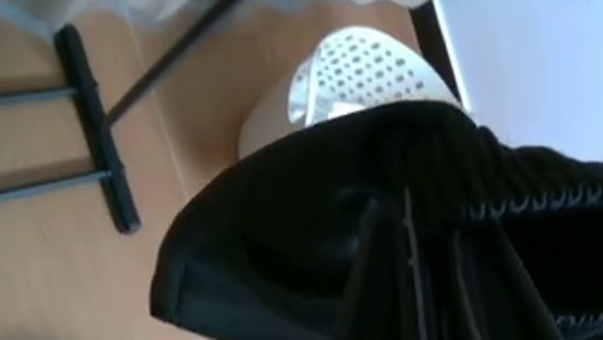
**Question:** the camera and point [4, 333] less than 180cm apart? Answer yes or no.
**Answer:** yes

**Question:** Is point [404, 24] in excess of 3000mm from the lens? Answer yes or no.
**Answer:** no

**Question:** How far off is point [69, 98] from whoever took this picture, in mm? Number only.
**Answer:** 1234

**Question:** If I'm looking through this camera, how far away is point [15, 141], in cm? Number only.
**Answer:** 116.9

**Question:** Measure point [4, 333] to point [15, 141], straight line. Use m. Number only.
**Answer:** 0.342

